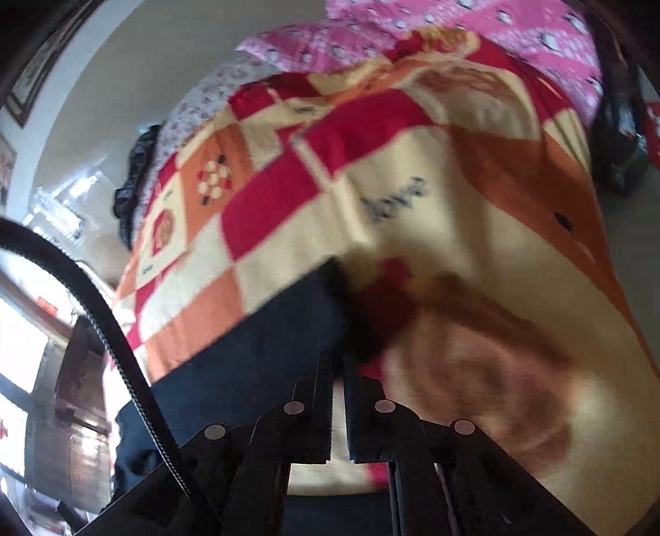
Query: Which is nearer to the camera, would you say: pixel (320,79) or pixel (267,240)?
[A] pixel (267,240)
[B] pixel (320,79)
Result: [A] pixel (267,240)
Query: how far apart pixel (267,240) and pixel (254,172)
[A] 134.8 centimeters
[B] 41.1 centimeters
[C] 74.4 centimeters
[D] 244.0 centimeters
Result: [B] 41.1 centimeters
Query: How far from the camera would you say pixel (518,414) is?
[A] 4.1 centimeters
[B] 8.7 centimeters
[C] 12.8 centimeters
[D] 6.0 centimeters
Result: [B] 8.7 centimeters
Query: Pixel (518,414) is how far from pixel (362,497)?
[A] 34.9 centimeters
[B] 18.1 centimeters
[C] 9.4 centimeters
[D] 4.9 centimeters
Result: [C] 9.4 centimeters
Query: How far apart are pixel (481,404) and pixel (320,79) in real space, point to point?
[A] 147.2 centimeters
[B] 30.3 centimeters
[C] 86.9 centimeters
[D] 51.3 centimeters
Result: [C] 86.9 centimeters
